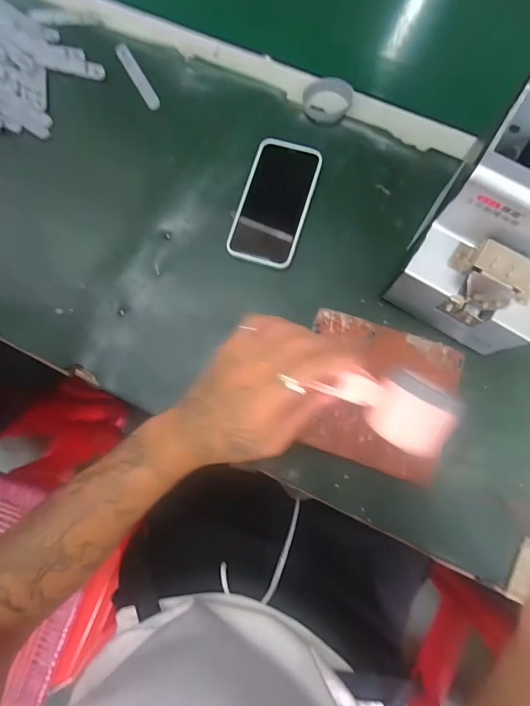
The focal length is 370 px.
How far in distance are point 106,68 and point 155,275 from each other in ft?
0.904

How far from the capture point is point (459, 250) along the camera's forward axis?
1.044ft

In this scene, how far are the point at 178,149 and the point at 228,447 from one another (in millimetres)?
367

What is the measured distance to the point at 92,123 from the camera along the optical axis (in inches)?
17.83

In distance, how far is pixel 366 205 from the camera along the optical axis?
42.0 centimetres

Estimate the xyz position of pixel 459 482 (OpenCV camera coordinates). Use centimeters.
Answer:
(20.9, 13.9, 39.3)

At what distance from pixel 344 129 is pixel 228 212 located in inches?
6.53

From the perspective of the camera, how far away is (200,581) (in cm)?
44.2

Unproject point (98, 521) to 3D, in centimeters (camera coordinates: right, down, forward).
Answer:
(-13.4, 13.6, 29.5)

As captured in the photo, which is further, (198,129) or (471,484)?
(198,129)

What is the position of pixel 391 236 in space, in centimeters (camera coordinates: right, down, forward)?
(13.9, -12.8, 40.4)

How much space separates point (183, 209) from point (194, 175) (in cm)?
4.5

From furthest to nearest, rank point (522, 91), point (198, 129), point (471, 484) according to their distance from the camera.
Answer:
point (198, 129) > point (471, 484) > point (522, 91)

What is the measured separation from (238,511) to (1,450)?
83.7cm

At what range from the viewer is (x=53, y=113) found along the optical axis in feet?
1.482

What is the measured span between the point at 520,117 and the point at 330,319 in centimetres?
22.1

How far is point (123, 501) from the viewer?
0.300 metres

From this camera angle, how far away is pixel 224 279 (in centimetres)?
40.8

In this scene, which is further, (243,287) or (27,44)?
(27,44)

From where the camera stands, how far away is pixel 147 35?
1.502ft

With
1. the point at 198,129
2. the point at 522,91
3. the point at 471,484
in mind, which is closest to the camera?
the point at 522,91

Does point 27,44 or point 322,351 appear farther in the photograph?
point 27,44

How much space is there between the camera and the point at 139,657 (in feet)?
1.051
